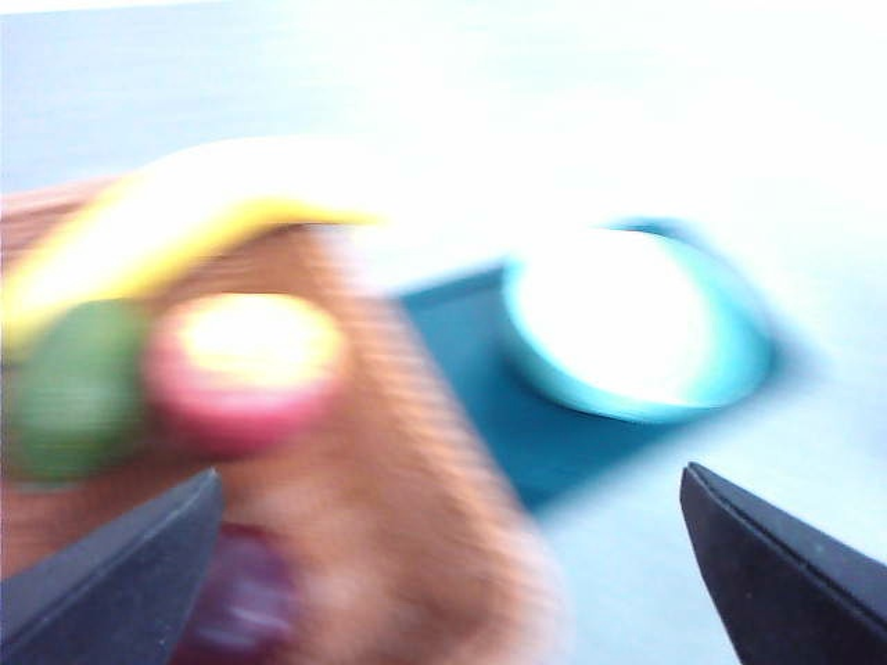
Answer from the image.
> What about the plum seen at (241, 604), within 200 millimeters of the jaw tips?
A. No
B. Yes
B
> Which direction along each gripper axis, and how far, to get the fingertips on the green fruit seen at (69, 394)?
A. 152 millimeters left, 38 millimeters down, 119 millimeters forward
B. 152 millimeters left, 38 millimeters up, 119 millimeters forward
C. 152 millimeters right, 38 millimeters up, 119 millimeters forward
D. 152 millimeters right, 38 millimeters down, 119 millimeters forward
A
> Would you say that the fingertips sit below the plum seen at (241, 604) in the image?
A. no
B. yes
A
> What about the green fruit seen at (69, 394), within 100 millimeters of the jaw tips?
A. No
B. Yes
A
